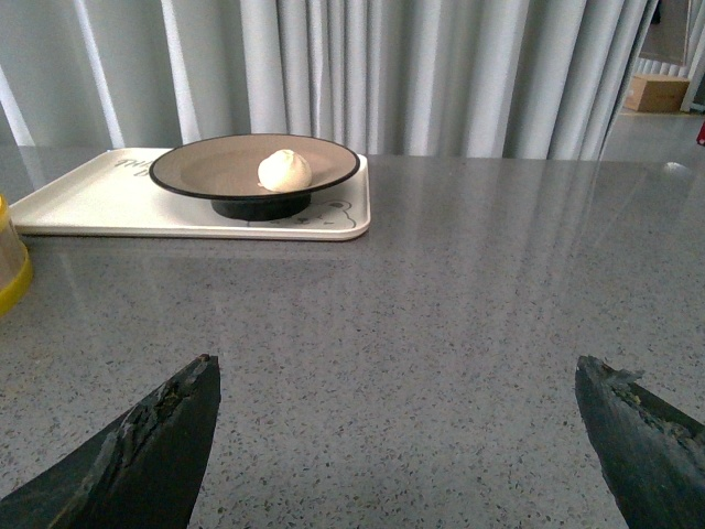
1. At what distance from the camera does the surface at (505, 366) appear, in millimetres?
About 284mm
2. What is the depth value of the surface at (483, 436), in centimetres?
About 23.5cm
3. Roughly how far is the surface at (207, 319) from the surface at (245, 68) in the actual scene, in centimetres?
About 48.4cm
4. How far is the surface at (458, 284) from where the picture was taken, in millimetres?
About 372mm
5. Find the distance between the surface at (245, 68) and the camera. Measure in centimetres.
About 66.2cm
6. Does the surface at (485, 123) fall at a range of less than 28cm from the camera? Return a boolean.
False
